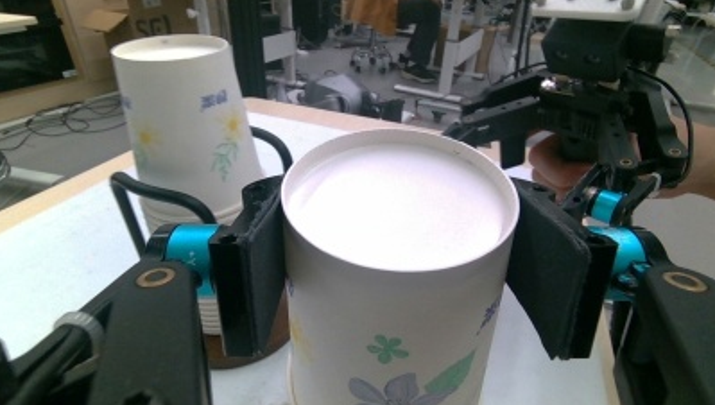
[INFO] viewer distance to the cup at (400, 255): 8cm.
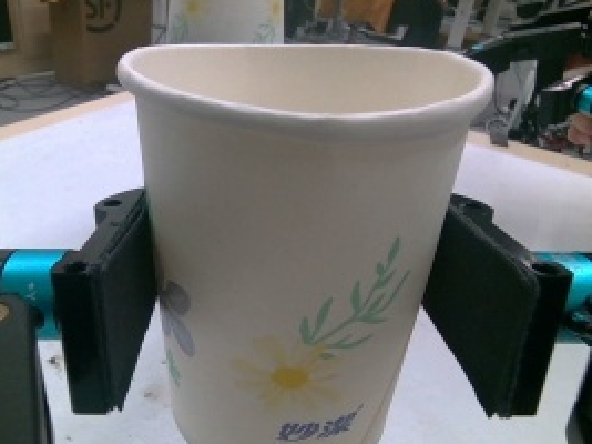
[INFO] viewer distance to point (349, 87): 11cm.
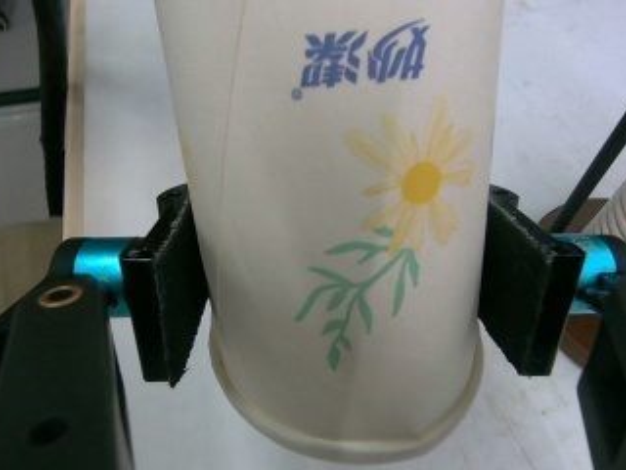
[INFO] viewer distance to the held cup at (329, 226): 7cm.
